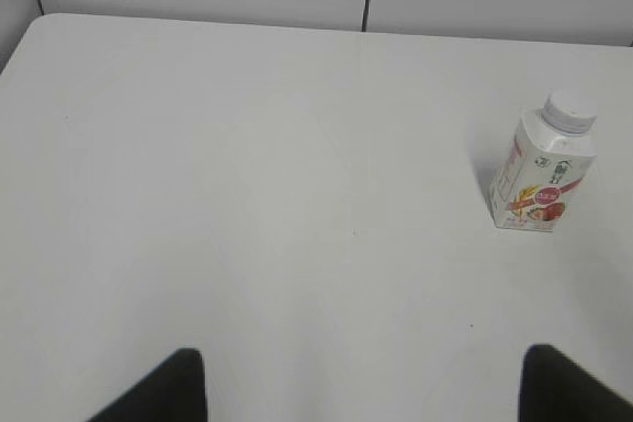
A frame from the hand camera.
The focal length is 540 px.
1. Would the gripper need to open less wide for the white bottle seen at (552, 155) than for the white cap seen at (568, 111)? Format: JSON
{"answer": "no"}
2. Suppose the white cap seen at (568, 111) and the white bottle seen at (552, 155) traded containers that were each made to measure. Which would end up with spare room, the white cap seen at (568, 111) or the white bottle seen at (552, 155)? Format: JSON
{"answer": "the white cap"}
